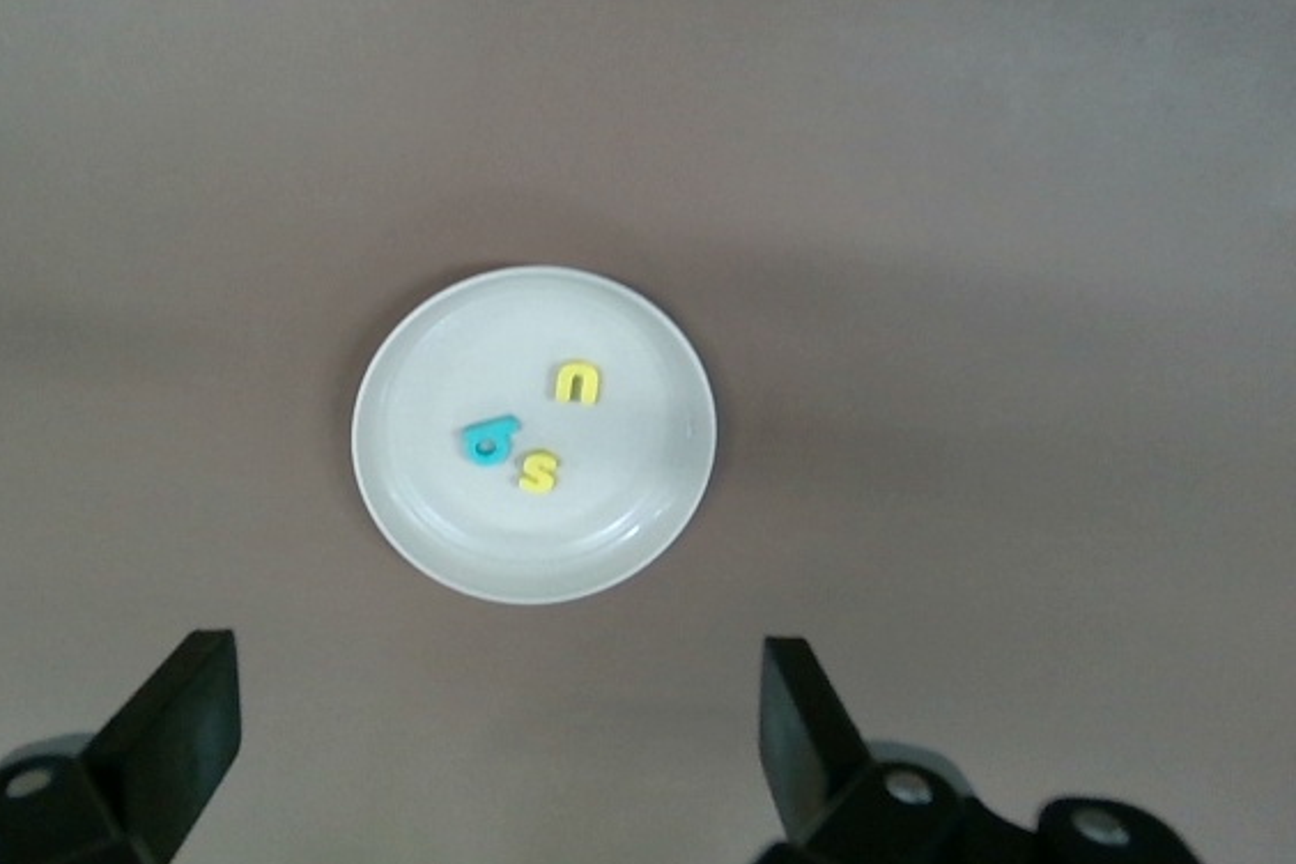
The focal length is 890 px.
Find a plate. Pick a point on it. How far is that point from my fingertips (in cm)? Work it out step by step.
Where the fingertips would meet: at (507, 655), depth: about 16.4 cm
Plate: at (531, 426), depth: about 50.3 cm
Forward = object depth - fingertip depth = 50.3 - 16.4 = 33.9 cm
Right of the fingertips: about -0.9 cm
Down from the fingertips: about -0.7 cm
Straight-line distance = sqrt(forward^2 + right^2 + down^2) = sqrt(33.9^2 + (-0.9)^2 + (-0.7)^2) = 33.9 cm
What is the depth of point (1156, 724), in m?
0.60
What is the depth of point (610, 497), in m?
0.52
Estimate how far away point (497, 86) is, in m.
0.45
